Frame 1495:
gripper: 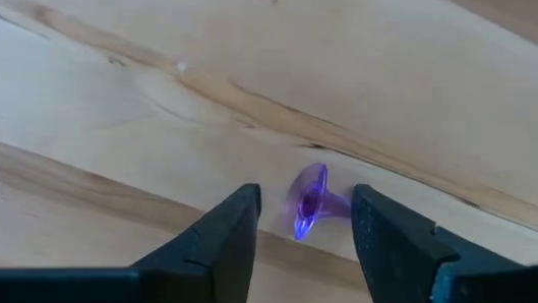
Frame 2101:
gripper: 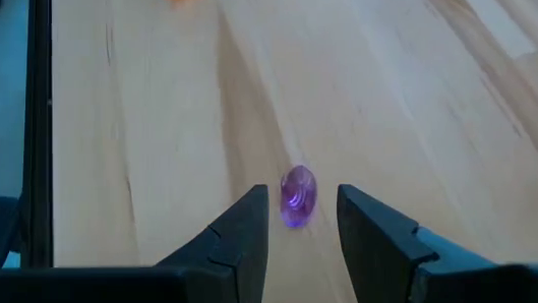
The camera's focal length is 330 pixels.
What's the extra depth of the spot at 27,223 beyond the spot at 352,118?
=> 46 millimetres
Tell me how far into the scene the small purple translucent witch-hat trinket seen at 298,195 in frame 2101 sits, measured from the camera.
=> 136 millimetres
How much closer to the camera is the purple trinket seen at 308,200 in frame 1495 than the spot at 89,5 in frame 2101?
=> 115 millimetres
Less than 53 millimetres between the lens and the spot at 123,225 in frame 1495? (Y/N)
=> N
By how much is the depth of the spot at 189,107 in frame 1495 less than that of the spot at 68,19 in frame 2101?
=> 132 millimetres
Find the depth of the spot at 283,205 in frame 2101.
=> 137 millimetres
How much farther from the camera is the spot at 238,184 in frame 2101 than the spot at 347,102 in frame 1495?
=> 50 millimetres
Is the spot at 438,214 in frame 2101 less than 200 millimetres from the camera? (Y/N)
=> Y
